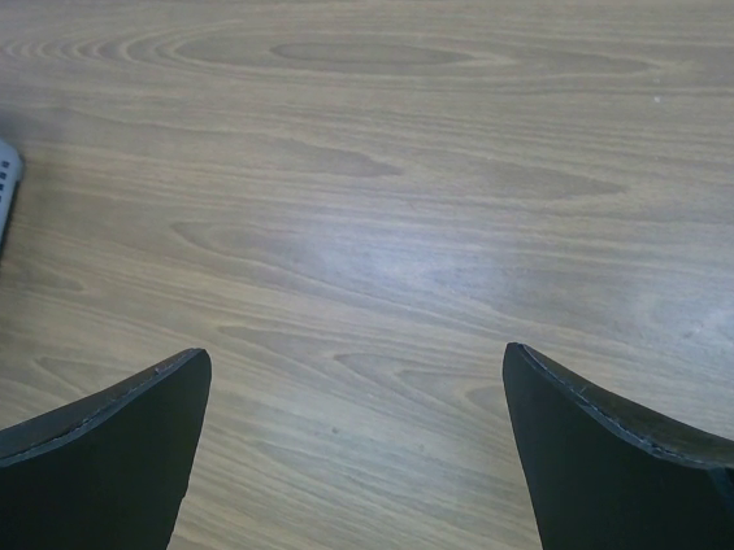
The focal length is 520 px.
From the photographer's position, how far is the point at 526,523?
28.3cm

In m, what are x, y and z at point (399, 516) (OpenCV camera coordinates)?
(0.020, 0.149, 0.310)

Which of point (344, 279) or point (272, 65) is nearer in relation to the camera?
point (344, 279)

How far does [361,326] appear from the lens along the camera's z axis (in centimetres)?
33.7

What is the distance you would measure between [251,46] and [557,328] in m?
0.31

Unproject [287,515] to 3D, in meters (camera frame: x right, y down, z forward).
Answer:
(-0.053, 0.162, 0.339)

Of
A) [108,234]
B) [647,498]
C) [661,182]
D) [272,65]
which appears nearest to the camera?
[647,498]

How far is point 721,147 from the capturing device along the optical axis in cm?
27.3

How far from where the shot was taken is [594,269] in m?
0.29

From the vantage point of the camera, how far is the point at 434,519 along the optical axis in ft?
0.99

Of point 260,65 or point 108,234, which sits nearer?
point 260,65

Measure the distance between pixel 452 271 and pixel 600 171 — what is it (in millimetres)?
103

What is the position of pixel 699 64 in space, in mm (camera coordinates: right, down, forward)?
(184, -117, 282)

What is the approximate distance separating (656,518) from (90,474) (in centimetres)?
8.9

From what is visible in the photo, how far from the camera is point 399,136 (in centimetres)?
34.5

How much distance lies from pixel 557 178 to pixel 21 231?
0.47m

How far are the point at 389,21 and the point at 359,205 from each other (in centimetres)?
13.1

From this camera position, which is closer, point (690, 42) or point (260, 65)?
point (690, 42)

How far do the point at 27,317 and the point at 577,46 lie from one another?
0.49 metres

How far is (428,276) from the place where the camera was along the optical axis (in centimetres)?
32.4

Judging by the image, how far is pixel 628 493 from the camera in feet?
0.25

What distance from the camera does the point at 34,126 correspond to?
489mm

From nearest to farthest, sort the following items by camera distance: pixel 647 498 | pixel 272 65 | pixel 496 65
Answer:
pixel 647 498 < pixel 496 65 < pixel 272 65
